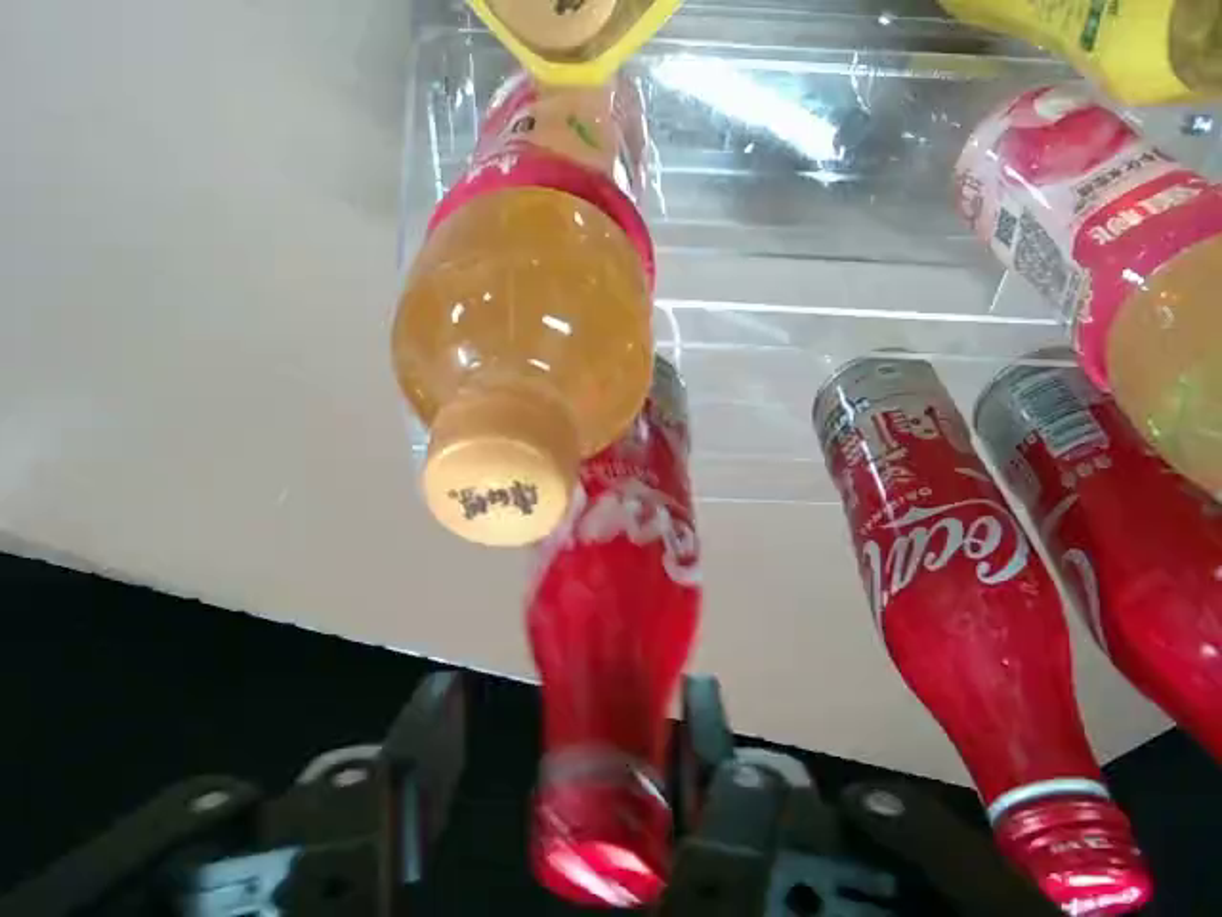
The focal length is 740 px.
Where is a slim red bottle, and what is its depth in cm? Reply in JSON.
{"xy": [613, 612], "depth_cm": 15.8}
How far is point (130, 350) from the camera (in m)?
0.470
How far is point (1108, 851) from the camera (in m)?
0.161
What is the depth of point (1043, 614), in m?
0.197
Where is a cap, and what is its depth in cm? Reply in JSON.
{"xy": [503, 457], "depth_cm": 13.7}
